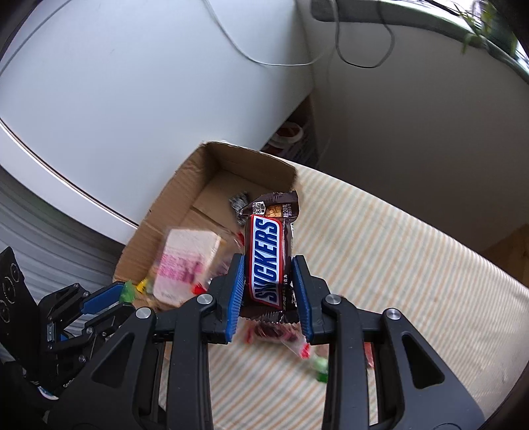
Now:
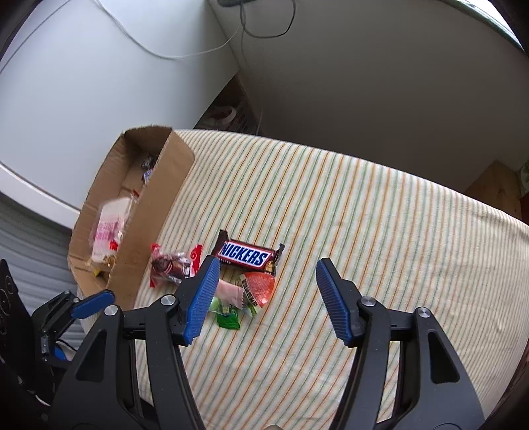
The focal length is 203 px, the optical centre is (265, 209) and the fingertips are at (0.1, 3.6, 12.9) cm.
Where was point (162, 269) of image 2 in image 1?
[277, 335]
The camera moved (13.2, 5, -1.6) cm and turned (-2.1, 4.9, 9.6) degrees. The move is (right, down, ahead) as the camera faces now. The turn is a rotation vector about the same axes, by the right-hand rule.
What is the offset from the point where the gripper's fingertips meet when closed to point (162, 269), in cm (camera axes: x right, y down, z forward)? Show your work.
Same point in image 1: (277, 335)
Lens distortion: too large to triangulate
Estimated depth ≈ 20.1 cm
Right of the camera ≈ -11.6 cm
Down from the camera ≈ 6.8 cm
Offset = (right, down, depth) − fingertips = (-11.6, 6.8, 20.1) − (0.1, 3.6, 12.9) = (-11.7, 3.2, 7.2) cm
Between the fingers? no
